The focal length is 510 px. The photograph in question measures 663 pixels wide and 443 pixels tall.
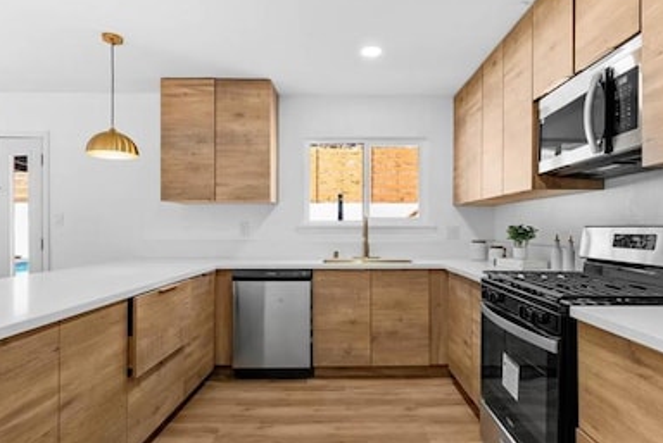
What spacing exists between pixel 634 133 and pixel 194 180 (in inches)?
122

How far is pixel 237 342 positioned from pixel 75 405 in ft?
6.38

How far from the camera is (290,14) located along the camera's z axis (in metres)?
2.83

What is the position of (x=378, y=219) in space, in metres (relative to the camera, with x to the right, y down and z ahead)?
(0.43, -0.01, 4.47)

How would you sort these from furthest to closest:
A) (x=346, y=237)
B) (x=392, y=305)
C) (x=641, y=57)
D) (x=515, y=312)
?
(x=346, y=237)
(x=392, y=305)
(x=515, y=312)
(x=641, y=57)

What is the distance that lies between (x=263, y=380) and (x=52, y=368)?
221 centimetres

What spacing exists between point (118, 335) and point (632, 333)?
1.92 metres

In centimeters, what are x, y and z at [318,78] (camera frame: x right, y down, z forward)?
(-9, -110, 396)

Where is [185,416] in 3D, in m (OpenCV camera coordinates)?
(-0.86, 1.16, 3.00)

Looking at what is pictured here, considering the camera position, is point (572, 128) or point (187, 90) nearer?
point (572, 128)

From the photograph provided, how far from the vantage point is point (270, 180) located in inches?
157

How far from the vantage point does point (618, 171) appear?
2.29 m

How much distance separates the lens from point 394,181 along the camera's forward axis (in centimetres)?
451

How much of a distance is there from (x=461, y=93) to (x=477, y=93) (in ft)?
1.68

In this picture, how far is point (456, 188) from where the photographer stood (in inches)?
169

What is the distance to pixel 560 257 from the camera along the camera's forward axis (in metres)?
2.85

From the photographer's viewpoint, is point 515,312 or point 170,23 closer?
point 515,312

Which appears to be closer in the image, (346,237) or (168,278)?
(168,278)

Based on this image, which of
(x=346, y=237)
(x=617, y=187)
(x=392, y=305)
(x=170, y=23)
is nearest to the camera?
(x=617, y=187)

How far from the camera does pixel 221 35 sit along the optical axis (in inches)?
124

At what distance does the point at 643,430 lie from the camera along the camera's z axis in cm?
123

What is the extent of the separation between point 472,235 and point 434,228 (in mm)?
339

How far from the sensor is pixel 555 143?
92.5 inches
